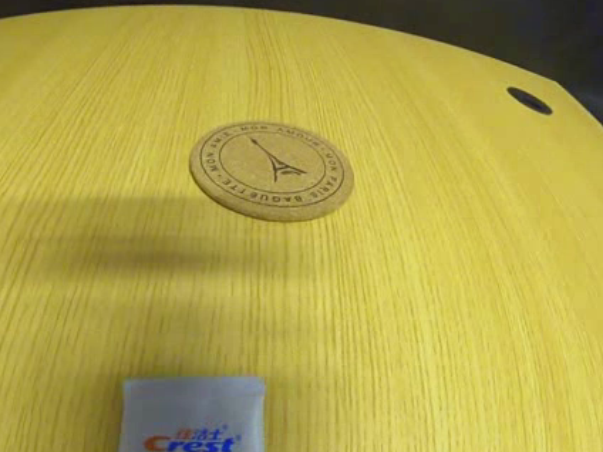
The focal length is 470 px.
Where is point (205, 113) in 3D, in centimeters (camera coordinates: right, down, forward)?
(-6.1, -9.0, 30.4)

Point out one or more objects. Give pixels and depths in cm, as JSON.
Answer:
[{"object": "wooden desktop", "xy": [475, 377], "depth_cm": 19.0}]

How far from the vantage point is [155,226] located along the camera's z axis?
0.705 feet

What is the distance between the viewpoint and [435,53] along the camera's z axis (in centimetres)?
49.9

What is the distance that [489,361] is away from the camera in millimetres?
199

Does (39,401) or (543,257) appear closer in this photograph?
(39,401)

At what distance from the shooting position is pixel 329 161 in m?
0.28

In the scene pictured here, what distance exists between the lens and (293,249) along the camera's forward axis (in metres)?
0.22

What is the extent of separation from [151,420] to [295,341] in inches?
2.88

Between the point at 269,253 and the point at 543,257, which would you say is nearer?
the point at 269,253

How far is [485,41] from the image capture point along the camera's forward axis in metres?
0.53

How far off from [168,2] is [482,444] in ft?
1.86

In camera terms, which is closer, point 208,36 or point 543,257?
point 543,257

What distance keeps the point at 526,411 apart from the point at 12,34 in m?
0.59

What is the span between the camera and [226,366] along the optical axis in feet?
0.55

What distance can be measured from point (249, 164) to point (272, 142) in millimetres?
31

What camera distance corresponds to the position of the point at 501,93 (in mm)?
459

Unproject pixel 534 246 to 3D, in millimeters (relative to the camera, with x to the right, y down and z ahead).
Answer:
(154, 5, 274)
